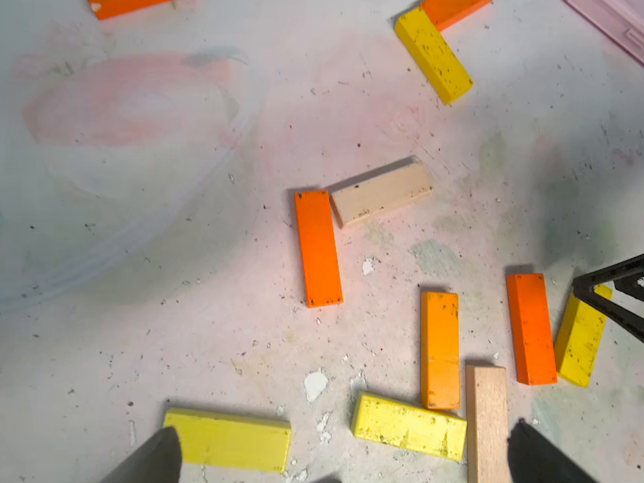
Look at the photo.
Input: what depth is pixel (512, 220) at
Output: I'd estimate 305mm.
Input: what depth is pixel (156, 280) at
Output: I'd estimate 269mm.
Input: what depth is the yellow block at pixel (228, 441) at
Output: I'd estimate 244mm.
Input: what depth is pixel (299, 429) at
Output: I'd estimate 261mm.
